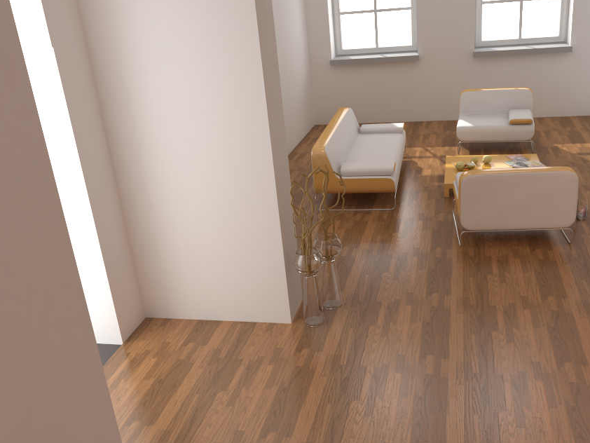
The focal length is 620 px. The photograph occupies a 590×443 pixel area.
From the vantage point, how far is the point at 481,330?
13.2 ft

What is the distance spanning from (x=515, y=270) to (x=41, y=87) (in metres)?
3.56

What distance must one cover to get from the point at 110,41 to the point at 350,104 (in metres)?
6.20

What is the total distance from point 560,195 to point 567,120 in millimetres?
4451

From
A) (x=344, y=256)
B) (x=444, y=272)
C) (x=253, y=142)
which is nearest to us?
(x=253, y=142)

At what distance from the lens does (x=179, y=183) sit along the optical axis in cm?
414

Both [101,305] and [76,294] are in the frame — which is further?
[101,305]

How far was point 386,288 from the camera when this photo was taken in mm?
4692

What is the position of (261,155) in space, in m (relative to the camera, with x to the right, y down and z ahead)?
(-0.21, -0.42, 3.93)

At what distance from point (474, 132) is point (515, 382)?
15.2 ft

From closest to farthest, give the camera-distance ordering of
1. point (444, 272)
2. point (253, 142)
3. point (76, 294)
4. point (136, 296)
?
point (76, 294)
point (253, 142)
point (136, 296)
point (444, 272)

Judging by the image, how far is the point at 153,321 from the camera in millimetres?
4577

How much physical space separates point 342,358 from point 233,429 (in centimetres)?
86

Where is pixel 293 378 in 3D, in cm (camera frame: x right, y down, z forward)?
(-1, 95, 376)

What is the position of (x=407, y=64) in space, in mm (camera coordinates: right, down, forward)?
(1680, -2338, 9258)

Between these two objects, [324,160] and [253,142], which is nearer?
[253,142]

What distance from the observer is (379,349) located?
13.0ft

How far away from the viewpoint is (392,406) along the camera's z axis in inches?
135

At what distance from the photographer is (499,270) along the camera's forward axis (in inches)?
188

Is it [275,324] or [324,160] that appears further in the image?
[324,160]

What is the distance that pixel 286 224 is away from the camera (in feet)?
13.9

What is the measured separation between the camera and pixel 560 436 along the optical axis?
308 centimetres

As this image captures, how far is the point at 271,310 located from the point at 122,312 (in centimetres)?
103
